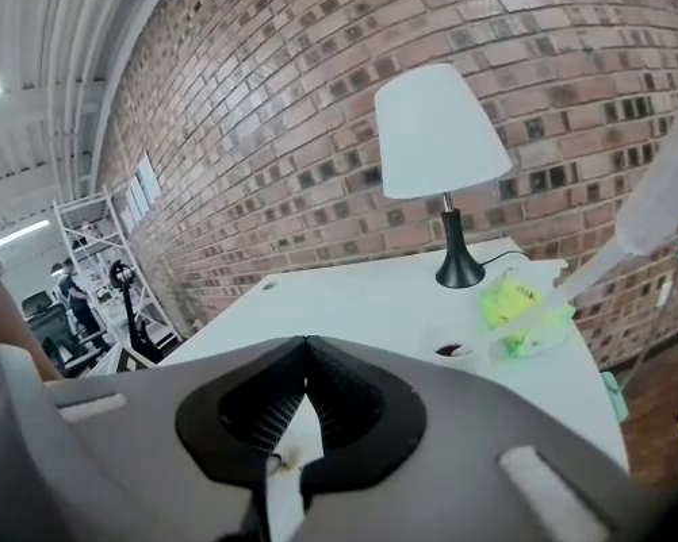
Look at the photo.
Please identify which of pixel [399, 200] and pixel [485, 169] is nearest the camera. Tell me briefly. Pixel [485, 169] sits closer.
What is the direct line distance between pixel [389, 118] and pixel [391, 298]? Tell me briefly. Approximately 32.0 cm.
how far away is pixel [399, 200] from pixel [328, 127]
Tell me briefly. Looks like 26.7 cm.
